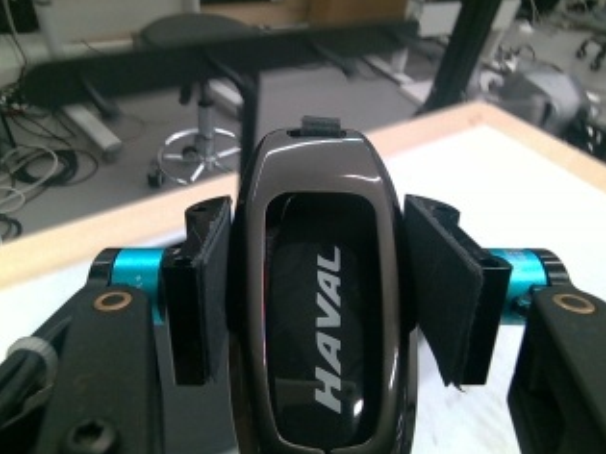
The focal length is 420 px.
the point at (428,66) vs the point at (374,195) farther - the point at (428,66)
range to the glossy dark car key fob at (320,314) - 9.2 cm
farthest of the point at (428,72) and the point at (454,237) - the point at (428,72)
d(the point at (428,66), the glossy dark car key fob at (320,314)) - 273.2 cm
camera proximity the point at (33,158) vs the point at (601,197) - the point at (601,197)
